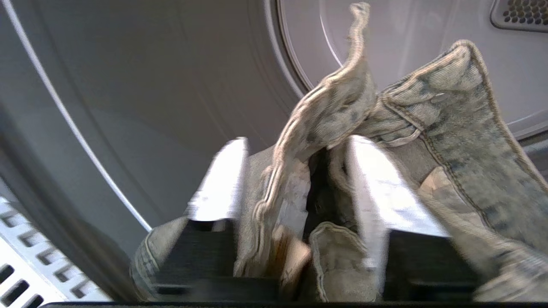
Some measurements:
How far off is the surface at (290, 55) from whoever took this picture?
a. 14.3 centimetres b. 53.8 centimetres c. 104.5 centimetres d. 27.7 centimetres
b
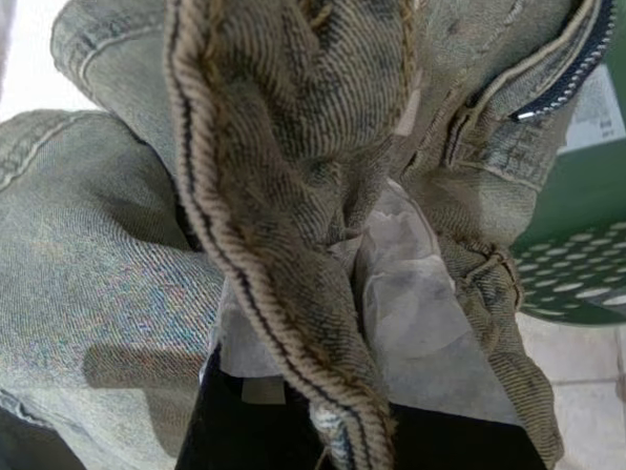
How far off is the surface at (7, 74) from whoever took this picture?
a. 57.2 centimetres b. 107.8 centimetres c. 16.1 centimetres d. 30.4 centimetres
a
